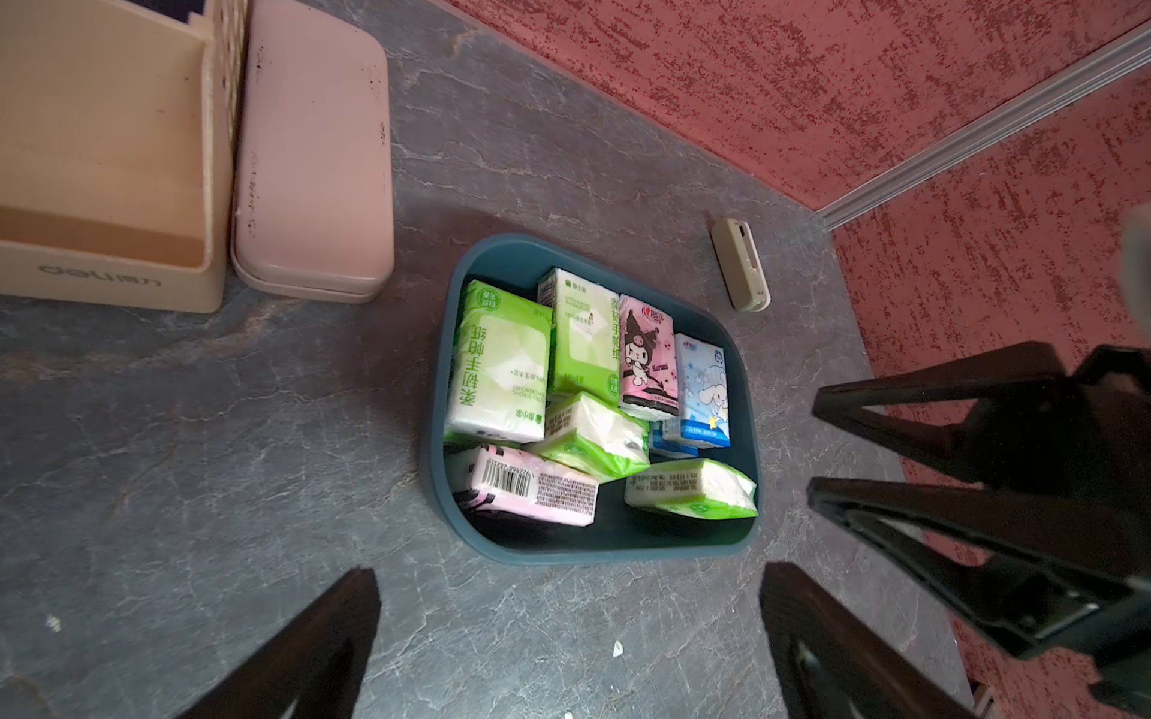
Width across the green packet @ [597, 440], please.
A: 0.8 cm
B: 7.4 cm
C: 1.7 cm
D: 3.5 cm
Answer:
D: 3.5 cm
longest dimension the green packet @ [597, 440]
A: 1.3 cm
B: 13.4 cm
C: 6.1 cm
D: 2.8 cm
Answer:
C: 6.1 cm
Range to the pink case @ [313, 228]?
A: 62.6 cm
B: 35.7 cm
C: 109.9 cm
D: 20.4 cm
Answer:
D: 20.4 cm
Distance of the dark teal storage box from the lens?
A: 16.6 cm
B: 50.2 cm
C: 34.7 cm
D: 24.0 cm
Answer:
D: 24.0 cm
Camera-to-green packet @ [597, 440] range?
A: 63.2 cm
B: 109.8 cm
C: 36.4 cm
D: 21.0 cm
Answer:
D: 21.0 cm
